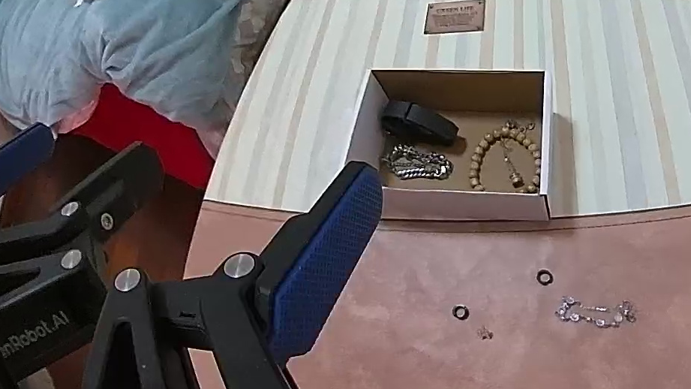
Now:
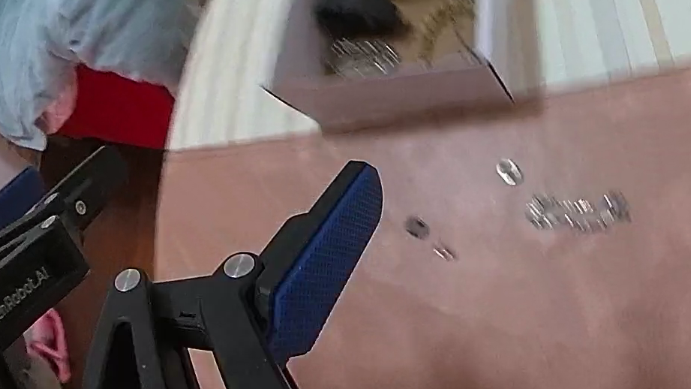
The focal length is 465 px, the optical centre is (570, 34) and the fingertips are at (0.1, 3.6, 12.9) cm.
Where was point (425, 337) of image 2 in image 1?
out of view
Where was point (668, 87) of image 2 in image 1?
[676, 222]
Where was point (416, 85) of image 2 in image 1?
[473, 201]
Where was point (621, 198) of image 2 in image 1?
[631, 304]
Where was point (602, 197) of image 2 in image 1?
[617, 303]
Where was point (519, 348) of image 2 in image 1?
out of view
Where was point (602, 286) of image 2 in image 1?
[610, 371]
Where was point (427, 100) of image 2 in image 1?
[481, 214]
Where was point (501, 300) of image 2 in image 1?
[527, 376]
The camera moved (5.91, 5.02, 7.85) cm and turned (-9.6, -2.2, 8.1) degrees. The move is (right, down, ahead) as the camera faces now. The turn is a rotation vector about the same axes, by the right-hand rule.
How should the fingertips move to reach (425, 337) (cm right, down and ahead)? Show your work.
Match in image 1: out of view, so can't triangulate
Depth by eye ≈ 25.6 cm
Right of the camera ≈ -9.9 cm
Down from the camera ≈ 20.7 cm
From the fingertips = (right, down, depth) - fingertips = (-9.9, 20.7, 25.6) - (0.1, 3.6, 12.9) = (-10.0, 17.1, 12.7) cm
If I closed now, would that point be between the fingertips? no
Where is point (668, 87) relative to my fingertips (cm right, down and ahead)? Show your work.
Match in image 1: (676, 222)
Lens distortion: too large to triangulate
Depth by eye ≈ 32.8 cm
Right of the camera ≈ 7.1 cm
Down from the camera ≈ 3.8 cm
From the fingertips = (right, down, depth) - fingertips = (7.1, 3.8, 32.8) - (0.1, 3.6, 12.9) = (7.0, 0.2, 19.9) cm
If I closed now, would that point be between the fingertips? no
